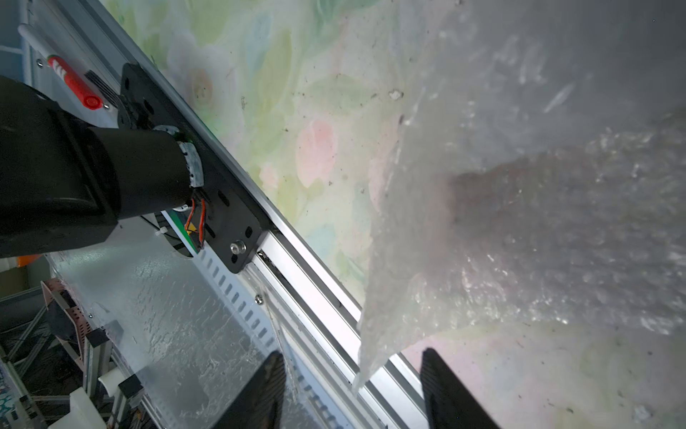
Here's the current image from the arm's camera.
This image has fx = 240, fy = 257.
[request] How far is the loose bubble wrap sheet located at column 520, row 223 from the end of the gripper fingers? No need to be exact.
[reply] It measures 10 cm.
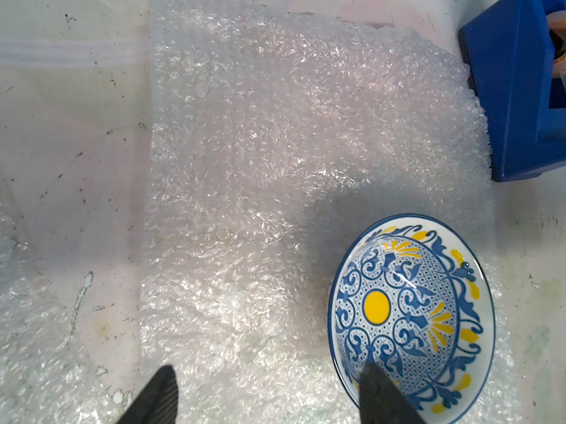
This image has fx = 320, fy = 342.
[request] How far is the bowl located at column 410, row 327 from the end of the gripper fingers? No need to be exact.
[reply] It measures 18 cm.
